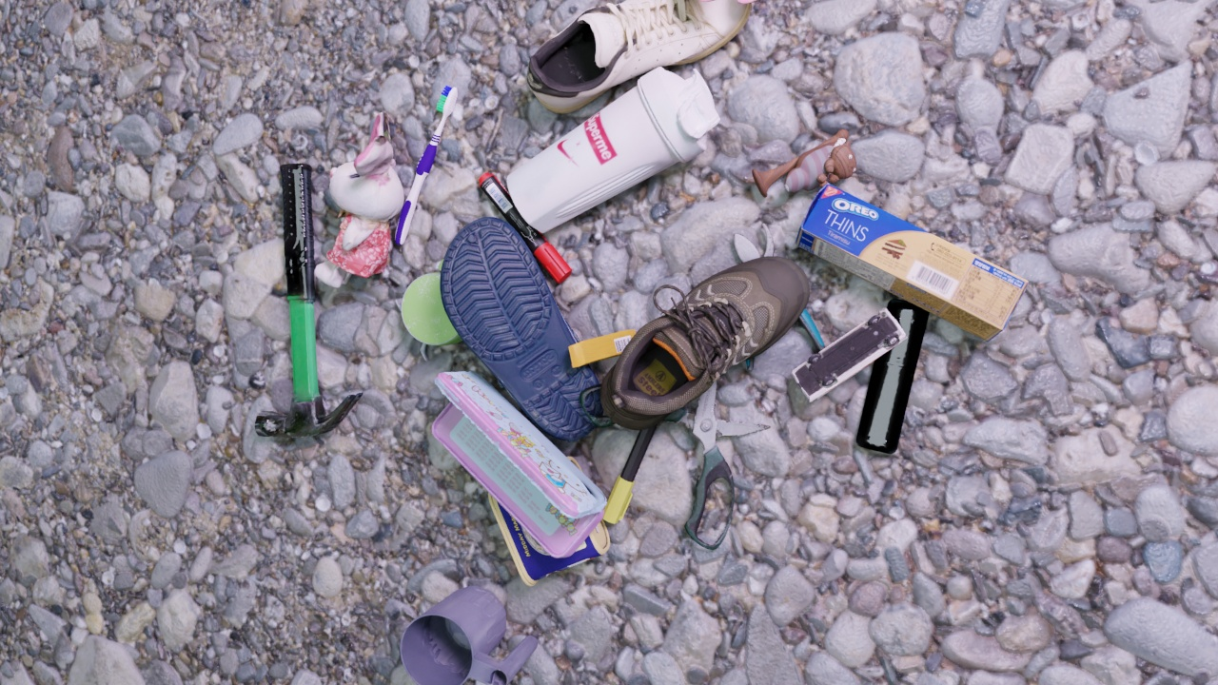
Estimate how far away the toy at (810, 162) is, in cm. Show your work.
Edge pixels: (759, 192), (852, 149)
True size parallel to the image plane: about 10.1 cm
Size in the image = sqrt((852 - 759)^2 + (192 - 149)^2) = 102 px
Focal length: about 870 px
Distance from the camera = focal length * true size / size in the image = 870 * 10.1 / 102 = 86.1 cm
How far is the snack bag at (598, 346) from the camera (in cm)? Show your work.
Edge pixels: (568, 352), (635, 332)
True size parallel to the image plane: about 7.3 cm
Size in the image = sqrt((635 - 568)^2 + (352 - 332)^2) = 70 px
Distance from the camera = focal length * true size / size in the image = 870 * 7.3 / 70 = 90.7 cm
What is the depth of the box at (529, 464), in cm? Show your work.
Edge pixels: (436, 377), (587, 538)
True size parallel to the image plane: about 22.3 cm
Size in the image = sqrt((587 - 436)^2 + (538 - 377)^2) = 221 px
Distance from the camera = focal length * true size / size in the image = 870 * 22.3 / 221 = 87.8 cm
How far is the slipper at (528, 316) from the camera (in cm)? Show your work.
Edge pixels: (459, 231), (582, 438)
True size parallel to the image plane: about 25.4 cm
Size in the image = sqrt((582 - 459)^2 + (438 - 231)^2) = 241 px
Distance from the camera = focal length * true size / size in the image = 870 * 25.4 / 241 = 91.7 cm
